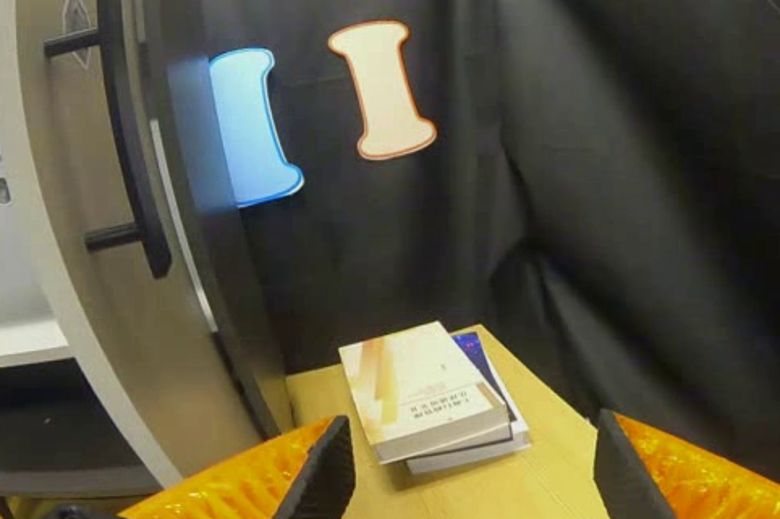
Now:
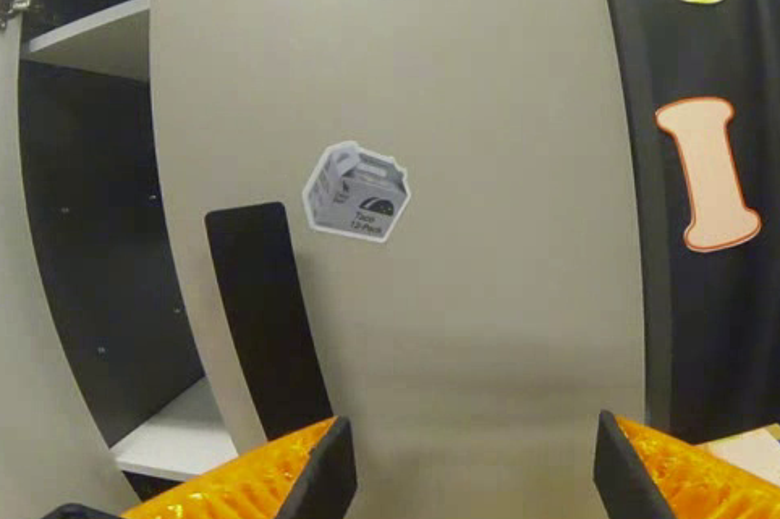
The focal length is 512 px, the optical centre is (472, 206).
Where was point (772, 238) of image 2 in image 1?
[459, 146]
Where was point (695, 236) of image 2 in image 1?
[367, 147]
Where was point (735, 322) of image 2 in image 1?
[420, 227]
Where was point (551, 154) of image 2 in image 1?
hidden
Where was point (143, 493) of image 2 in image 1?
out of view
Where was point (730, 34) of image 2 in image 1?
out of view
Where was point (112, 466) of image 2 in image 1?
out of view
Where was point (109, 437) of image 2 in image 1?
out of view
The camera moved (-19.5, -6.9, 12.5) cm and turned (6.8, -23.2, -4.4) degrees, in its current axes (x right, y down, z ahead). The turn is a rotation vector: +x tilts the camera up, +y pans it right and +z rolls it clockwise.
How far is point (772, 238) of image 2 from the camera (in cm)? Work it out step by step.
In image 1: (459, 146)
Lens distortion: too large to triangulate
Depth by eye ≈ 87.0 cm
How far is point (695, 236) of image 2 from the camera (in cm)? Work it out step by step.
In image 1: (367, 147)
Lens distortion: too large to triangulate
Depth by eye ≈ 85.0 cm
